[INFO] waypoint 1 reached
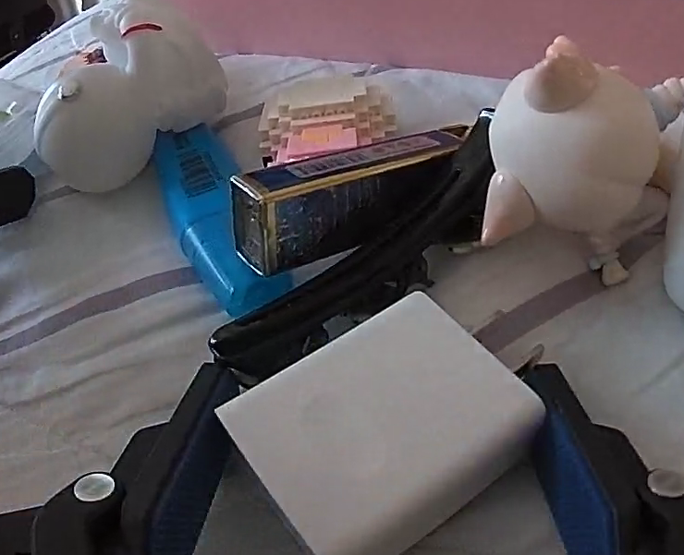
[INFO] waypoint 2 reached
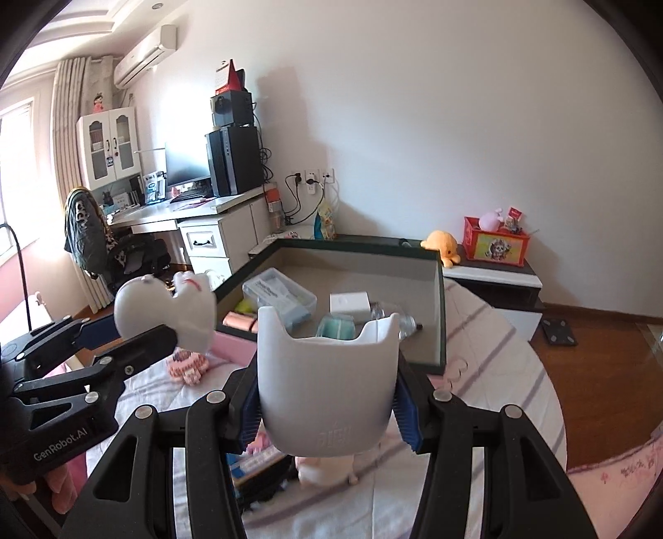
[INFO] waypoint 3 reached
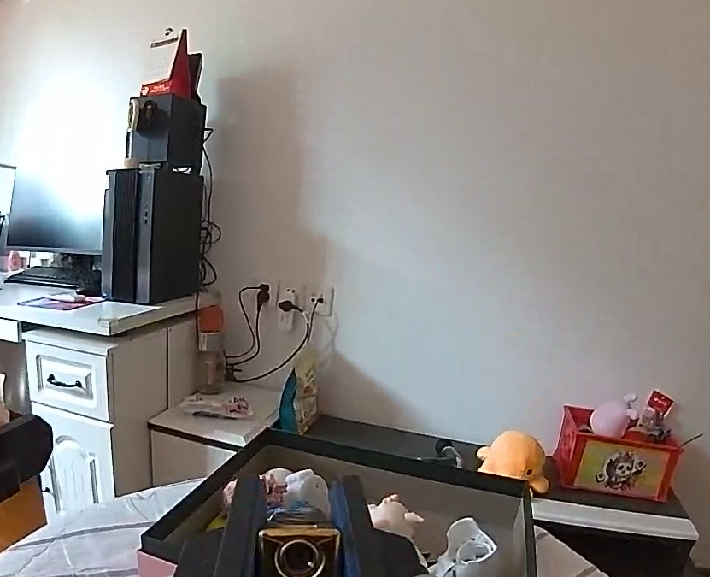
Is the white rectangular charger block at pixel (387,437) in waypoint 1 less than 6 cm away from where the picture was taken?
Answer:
Nope.
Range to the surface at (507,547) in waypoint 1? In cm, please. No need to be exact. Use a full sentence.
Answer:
Measured from the camera, the surface at (507,547) in waypoint 1 is 10 cm away.
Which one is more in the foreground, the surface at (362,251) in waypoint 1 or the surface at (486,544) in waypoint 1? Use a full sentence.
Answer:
Between the surface at (362,251) in waypoint 1 and the surface at (486,544) in waypoint 1, the one that comes first in depth is the surface at (486,544) in waypoint 1.
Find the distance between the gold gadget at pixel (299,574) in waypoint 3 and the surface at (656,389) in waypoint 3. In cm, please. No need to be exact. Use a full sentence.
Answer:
The real-world distance between the gold gadget at pixel (299,574) in waypoint 3 and the surface at (656,389) in waypoint 3 is approximately 160 cm.
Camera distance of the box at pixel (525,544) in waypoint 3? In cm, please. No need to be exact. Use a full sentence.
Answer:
The range from the camera to the box at pixel (525,544) in waypoint 3 is 39 cm.
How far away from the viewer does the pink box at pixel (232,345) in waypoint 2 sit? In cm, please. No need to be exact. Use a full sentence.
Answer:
Relative to the camera, the pink box at pixel (232,345) in waypoint 2 sits at a depth of 26 cm.
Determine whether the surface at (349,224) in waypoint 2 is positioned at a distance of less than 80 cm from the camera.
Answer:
Nope.
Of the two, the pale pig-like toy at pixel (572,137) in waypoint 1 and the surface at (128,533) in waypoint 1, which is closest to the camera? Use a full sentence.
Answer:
Between the pale pig-like toy at pixel (572,137) in waypoint 1 and the surface at (128,533) in waypoint 1, the one more in the foreground is the surface at (128,533) in waypoint 1.
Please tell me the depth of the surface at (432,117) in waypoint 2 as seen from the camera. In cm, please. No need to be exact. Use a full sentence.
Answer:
Seen from the camera, the surface at (432,117) in waypoint 2 lies at a depth of 101 cm.
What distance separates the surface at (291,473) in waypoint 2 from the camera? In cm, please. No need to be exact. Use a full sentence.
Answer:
Measured from the camera, the surface at (291,473) in waypoint 2 is 16 cm away.
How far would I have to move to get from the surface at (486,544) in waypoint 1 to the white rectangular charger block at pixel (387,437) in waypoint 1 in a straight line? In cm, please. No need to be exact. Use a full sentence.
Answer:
The Euclidean distance from the surface at (486,544) in waypoint 1 to the white rectangular charger block at pixel (387,437) in waypoint 1 measures 3 cm.
